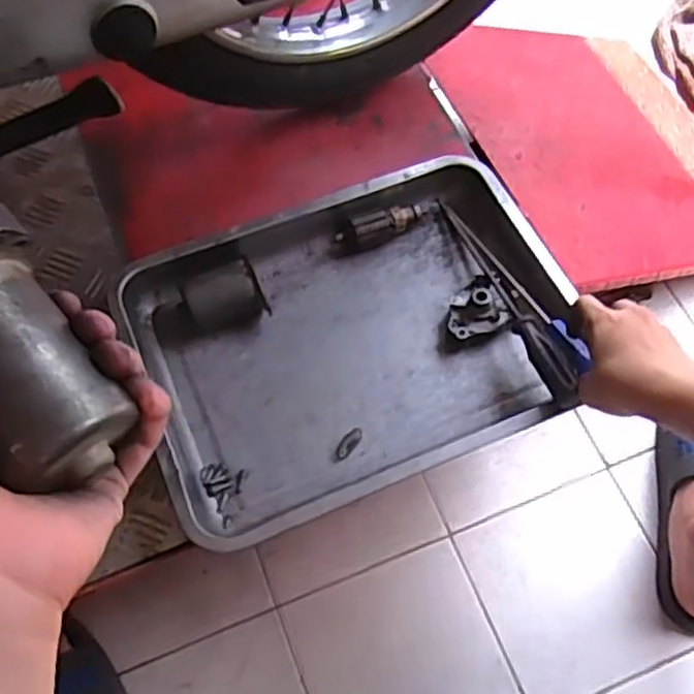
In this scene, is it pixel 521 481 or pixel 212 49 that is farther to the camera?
pixel 521 481

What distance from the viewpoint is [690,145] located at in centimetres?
98.9

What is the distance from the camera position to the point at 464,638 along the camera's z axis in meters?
0.749

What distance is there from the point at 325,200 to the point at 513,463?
14.31 inches

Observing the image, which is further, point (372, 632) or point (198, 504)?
point (372, 632)

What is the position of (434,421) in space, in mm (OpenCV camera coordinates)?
(78, 67, 652)

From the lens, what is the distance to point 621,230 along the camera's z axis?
0.819 meters

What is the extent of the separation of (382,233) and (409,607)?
387 mm

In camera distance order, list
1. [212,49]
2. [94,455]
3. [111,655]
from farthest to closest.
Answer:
[111,655]
[212,49]
[94,455]

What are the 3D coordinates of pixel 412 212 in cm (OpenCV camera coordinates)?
(6.5, -13.4, 72.7)

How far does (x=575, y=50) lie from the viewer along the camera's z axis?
3.380ft

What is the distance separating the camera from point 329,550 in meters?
0.777

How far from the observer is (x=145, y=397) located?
9.87 inches

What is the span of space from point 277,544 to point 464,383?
27.8 cm

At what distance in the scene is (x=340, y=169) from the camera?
30.60 inches

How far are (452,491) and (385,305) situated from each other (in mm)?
236

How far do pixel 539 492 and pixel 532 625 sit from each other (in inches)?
5.62

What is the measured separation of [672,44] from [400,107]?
0.528m

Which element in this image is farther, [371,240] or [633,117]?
[633,117]

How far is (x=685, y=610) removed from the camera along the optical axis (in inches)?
29.55

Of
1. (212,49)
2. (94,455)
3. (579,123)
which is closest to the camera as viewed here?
(94,455)

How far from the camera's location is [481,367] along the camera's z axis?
0.668 m

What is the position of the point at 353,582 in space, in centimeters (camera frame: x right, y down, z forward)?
(0.7, 24.8, 76.6)
